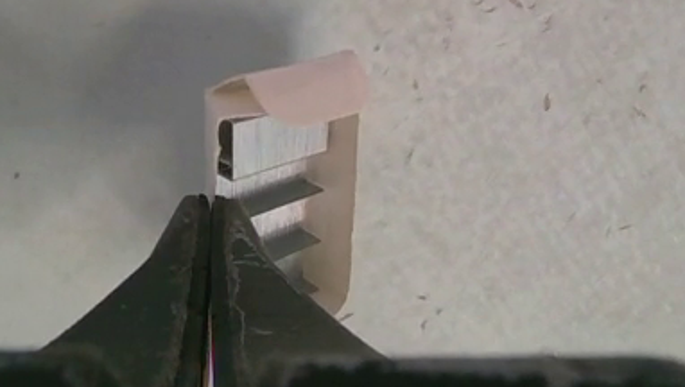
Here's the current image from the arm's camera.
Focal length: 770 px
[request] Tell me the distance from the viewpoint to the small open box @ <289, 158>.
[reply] ~16.6 centimeters
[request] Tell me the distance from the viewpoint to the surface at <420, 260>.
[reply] ~20.3 centimeters
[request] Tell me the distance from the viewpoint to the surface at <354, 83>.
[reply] ~14.4 centimeters
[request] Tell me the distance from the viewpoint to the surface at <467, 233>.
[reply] ~20.3 centimeters
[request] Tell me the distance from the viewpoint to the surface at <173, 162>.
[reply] ~16.9 centimeters
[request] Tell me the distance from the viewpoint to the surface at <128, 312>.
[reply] ~8.6 centimeters
